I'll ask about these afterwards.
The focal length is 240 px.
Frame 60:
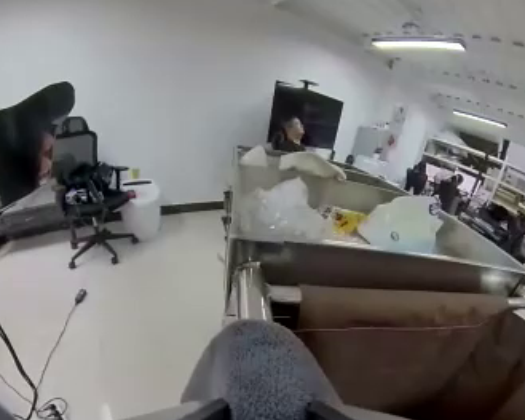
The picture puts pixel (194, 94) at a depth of 9.0 ft.
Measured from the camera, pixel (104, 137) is 7.9 ft away.
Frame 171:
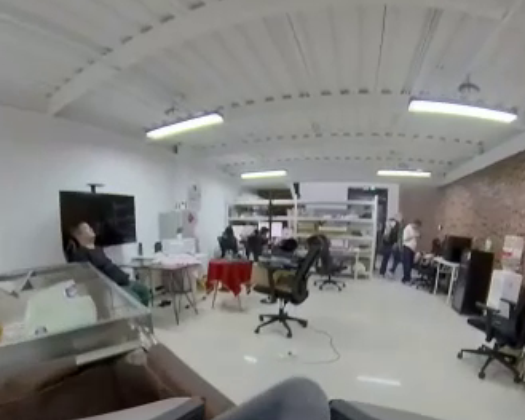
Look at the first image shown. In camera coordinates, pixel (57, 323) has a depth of 4.1 ft.
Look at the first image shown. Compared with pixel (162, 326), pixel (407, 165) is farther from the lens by 11.2 ft.
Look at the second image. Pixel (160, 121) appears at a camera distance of 12.5 ft.
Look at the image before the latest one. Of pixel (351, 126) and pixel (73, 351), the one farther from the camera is pixel (351, 126).
